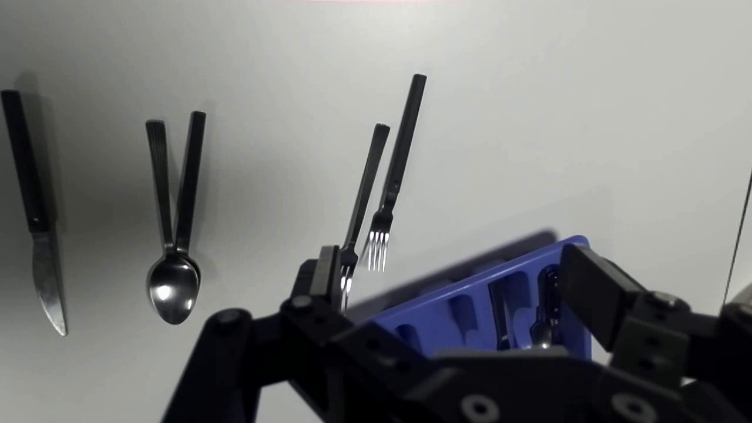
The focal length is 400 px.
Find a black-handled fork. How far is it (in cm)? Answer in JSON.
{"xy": [377, 242], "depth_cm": 42.3}
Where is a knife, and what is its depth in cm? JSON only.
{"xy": [37, 218], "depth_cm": 32.8}
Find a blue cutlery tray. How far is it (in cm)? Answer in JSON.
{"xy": [476, 315], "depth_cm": 44.4}
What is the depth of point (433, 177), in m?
0.412
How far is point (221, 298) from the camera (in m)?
0.402
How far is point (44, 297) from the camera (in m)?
0.357
